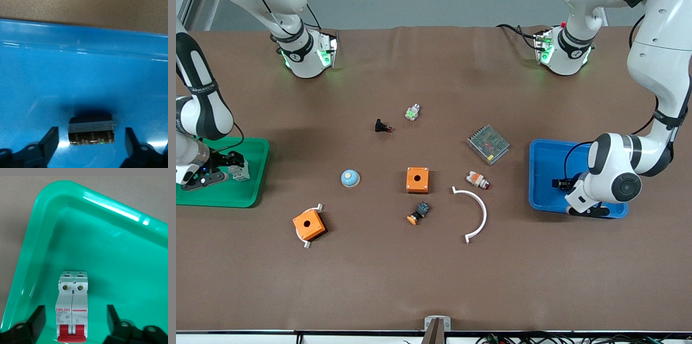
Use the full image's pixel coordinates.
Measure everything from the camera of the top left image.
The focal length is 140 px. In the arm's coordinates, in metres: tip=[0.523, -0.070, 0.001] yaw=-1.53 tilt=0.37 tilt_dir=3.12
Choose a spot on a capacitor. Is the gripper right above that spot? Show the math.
Capacitor: at (91, 131)
Where the gripper would land: (91, 132)
Gap right in the picture ≈ 0.003 m
Gap up in the picture ≈ 0.028 m
Picture right, in the arm's axes = (cos(yaw), sin(yaw)) = (cos(-1.53), sin(-1.53)) = (0.041, -0.999)
Picture up, in the arm's axes = (-sin(yaw), cos(yaw)) = (0.999, 0.041)
Move = gap right · picture right + gap up · picture up = 0.003 · (0.041, -0.999) + 0.028 · (0.999, 0.041) = (0.028, -0.002) m
Target = tip + move = (0.523, -0.070) + (0.028, -0.002) = (0.551, -0.072) m
Length of the move = √(0.028² + (-0.002)²) = 0.028 m
Lined up (within 0.02 m)? 0.028 ≥ 0.02, so no
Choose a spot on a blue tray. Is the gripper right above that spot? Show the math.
Blue tray: at (92, 70)
Where the gripper would land: (91, 132)
Gap right in the picture ≈ 0.004 m
Gap up in the picture ≈ 0.084 m
Picture right, in the arm's axes = (cos(yaw), sin(yaw)) = (cos(-1.53), sin(-1.53)) = (0.041, -0.999)
Picture up, in the arm's axes = (-sin(yaw), cos(yaw)) = (0.999, 0.041)
Move = gap right · picture right + gap up · picture up = 0.004 · (0.041, -0.999) + 0.084 · (0.999, 0.041) = (0.084, -0.001) m
Target = tip + move = (0.523, -0.070) + (0.084, -0.001) = (0.607, -0.071) m
Length of the move = √(0.084² + (-0.001)²) = 0.084 m
Lined up (within 0.02 m)? 0.084 ≥ 0.02, so no
